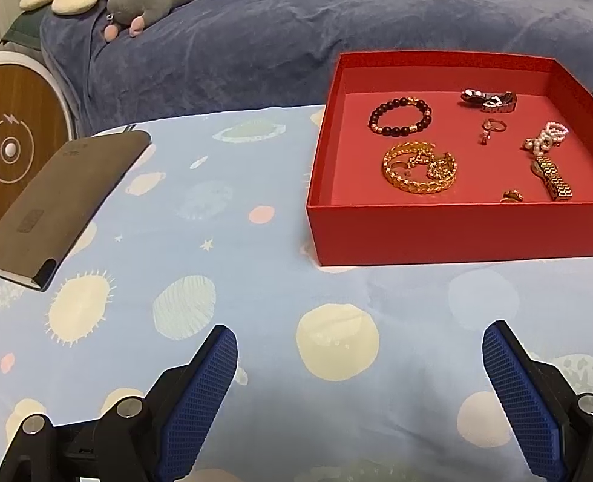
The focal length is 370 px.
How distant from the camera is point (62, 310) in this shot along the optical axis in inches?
9.94

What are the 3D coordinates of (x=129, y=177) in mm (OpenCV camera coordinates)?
(-174, -63, 356)

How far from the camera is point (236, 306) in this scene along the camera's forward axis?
0.745ft

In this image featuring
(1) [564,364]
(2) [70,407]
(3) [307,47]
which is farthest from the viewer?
(3) [307,47]

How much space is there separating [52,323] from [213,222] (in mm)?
157

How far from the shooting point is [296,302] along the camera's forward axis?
221 millimetres

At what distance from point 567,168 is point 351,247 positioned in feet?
0.675

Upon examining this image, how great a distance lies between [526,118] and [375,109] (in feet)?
0.508

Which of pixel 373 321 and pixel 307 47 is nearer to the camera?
pixel 373 321

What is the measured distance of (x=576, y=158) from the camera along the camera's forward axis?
0.841 feet

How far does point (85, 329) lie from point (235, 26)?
0.746m

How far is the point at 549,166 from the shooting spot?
24.5 cm

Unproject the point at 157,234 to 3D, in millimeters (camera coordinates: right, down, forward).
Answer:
(-113, -5, 287)

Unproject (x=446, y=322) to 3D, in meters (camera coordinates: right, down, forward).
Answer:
(0.081, 0.045, 0.191)

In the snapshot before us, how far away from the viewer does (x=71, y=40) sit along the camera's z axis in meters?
0.835

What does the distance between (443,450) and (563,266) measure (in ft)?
0.457

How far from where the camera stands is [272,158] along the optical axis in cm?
32.5

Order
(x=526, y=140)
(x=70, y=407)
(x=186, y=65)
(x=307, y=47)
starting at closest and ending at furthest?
(x=70, y=407) < (x=526, y=140) < (x=307, y=47) < (x=186, y=65)

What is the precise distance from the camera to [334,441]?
0.530 feet

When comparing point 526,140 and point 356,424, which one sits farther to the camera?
point 526,140

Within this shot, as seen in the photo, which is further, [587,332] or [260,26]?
[260,26]

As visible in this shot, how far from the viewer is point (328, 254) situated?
8.82 inches

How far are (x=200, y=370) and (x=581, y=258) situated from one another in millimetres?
234
